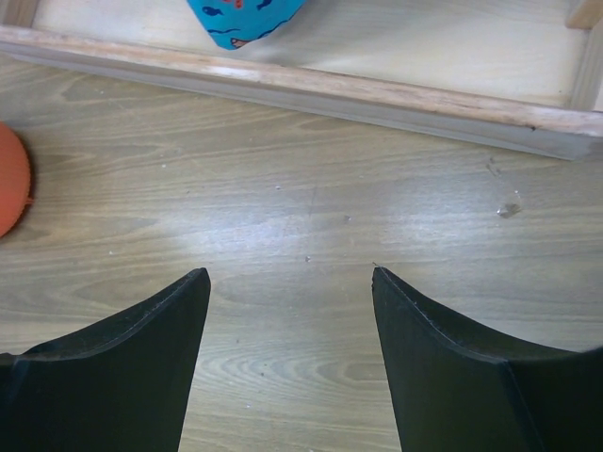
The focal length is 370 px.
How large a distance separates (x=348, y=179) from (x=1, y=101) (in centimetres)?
41.4

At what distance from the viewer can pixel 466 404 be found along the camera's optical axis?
0.064m

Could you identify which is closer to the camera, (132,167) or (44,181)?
(132,167)

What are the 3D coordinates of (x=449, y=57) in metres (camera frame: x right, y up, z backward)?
(0.118, 0.137, -0.296)

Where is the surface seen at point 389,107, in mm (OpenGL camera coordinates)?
(62, 87, -266)

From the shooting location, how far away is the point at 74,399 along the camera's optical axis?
62mm

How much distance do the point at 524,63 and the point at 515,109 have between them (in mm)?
75

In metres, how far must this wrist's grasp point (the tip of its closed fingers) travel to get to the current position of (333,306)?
0.171

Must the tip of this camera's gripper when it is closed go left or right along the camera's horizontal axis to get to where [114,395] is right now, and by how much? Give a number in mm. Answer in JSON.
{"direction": "left", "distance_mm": 33}

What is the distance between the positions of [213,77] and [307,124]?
8.7 centimetres

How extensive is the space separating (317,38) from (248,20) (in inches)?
3.29

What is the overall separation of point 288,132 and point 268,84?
0.181 ft

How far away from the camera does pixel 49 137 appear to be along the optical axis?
0.400m

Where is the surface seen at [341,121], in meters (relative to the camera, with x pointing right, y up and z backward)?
(0.032, 0.091, -0.319)

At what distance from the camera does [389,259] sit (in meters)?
0.302

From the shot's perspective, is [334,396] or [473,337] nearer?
[473,337]

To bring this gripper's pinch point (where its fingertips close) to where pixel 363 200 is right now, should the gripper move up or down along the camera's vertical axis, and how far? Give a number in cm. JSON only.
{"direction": "up", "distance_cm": 4.3}

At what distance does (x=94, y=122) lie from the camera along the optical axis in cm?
38.6

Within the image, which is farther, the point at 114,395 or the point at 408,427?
the point at 408,427

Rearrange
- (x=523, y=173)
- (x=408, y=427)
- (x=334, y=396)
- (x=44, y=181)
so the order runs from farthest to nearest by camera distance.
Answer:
(x=44, y=181) → (x=334, y=396) → (x=523, y=173) → (x=408, y=427)

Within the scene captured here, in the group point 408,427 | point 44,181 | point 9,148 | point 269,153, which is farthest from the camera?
point 44,181

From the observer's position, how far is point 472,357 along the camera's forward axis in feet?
0.202

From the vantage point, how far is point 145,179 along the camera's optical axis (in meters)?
0.365

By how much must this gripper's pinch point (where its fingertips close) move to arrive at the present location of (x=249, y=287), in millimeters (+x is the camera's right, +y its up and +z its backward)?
(-43, -34, -181)

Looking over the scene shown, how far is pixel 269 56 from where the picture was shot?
13.17 inches

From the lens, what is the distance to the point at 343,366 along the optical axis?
1.002ft

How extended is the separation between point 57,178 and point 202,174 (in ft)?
0.570
